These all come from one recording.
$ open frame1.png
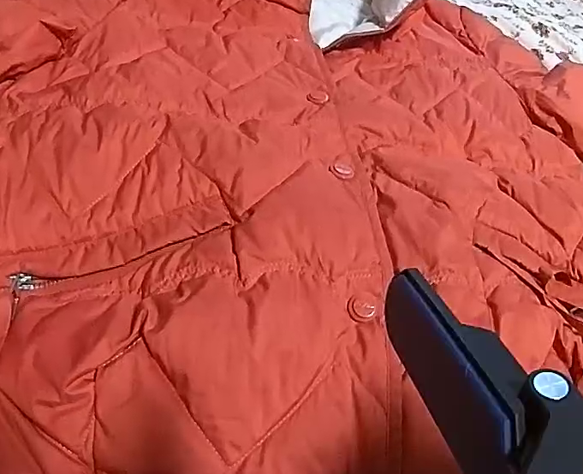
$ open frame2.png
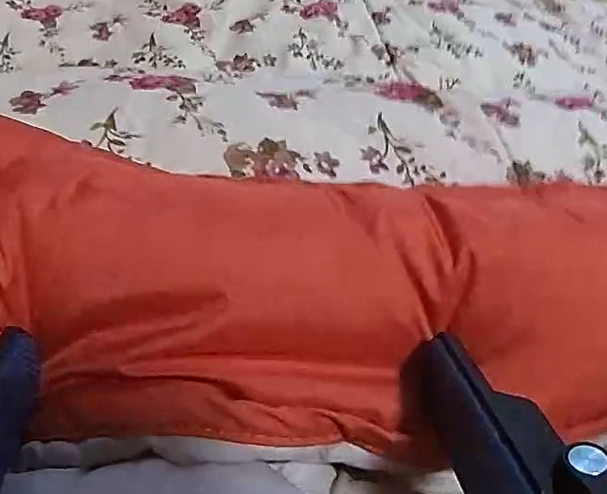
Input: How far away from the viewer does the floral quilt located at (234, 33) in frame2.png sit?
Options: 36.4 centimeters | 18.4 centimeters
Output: 36.4 centimeters
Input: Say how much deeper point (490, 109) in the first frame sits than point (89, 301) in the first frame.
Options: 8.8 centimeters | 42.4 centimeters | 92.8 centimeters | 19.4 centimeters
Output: 19.4 centimeters
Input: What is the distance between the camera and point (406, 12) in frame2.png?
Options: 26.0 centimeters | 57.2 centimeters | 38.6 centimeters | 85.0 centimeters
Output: 38.6 centimeters
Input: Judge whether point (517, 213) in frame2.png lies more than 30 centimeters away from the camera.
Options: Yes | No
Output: No
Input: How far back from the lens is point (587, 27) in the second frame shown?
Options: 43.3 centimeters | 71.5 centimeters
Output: 43.3 centimeters
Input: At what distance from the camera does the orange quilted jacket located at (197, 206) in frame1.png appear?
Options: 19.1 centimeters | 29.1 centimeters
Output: 29.1 centimeters
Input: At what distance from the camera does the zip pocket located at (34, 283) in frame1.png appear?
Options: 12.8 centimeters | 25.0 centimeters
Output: 25.0 centimeters
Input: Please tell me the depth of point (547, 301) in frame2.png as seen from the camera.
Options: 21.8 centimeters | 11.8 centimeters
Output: 11.8 centimeters
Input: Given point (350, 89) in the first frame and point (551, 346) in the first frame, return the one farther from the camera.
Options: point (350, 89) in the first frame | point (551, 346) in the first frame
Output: point (350, 89) in the first frame
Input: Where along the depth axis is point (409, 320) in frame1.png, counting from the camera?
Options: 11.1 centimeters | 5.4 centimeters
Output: 11.1 centimeters
